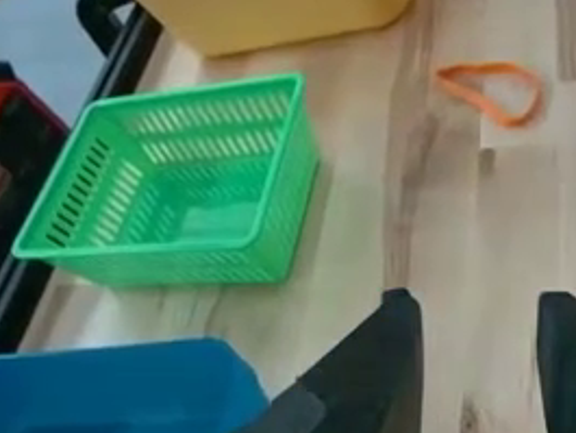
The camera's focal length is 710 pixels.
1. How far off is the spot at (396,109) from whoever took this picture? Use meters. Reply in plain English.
The estimated depth of the spot at (396,109) from the camera is 0.425 m.
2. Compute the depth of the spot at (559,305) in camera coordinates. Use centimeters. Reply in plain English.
In camera coordinates, the spot at (559,305) has a depth of 9.5 cm.
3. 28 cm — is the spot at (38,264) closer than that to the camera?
No
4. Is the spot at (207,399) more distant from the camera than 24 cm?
Yes
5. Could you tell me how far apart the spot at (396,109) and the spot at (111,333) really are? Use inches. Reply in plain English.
The actual distance between the spot at (396,109) and the spot at (111,333) is close to 8.2 in.
